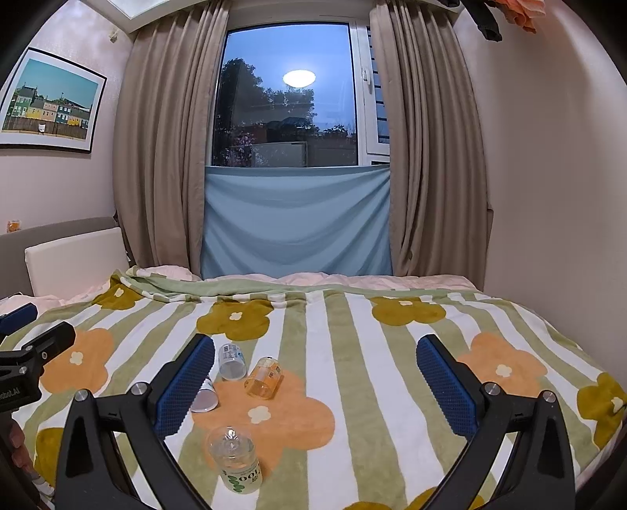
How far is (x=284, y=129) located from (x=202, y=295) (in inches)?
39.42

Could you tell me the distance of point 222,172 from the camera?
1176mm

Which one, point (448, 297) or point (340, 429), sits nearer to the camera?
point (340, 429)

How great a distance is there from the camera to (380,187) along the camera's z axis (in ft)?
4.10

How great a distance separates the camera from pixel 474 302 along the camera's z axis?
69.6cm

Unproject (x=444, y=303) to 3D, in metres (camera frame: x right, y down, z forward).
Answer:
(0.431, 0.120, 0.712)

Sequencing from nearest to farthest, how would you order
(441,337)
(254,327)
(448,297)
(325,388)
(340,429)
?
(340,429), (325,388), (441,337), (254,327), (448,297)

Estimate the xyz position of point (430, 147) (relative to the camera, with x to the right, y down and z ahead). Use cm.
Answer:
(57.8, -60.3, 100.4)

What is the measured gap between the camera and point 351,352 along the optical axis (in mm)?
555

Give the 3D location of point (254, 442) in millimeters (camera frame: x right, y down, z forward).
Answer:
(-100, 288, 312)

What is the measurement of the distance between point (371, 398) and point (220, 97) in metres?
1.63

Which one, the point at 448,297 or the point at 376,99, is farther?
the point at 376,99

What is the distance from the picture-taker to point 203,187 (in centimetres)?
110.8

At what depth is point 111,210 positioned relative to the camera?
1.00 meters

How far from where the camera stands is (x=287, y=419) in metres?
0.37

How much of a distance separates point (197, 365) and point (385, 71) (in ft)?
4.76

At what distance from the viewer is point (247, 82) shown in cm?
111.5

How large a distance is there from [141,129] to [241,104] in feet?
2.03

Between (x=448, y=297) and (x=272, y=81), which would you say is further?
(x=272, y=81)

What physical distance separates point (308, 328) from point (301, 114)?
118.3 centimetres

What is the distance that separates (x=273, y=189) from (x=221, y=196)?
0.958 feet

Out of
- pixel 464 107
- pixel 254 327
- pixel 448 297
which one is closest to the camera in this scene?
pixel 254 327

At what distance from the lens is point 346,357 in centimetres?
54.2
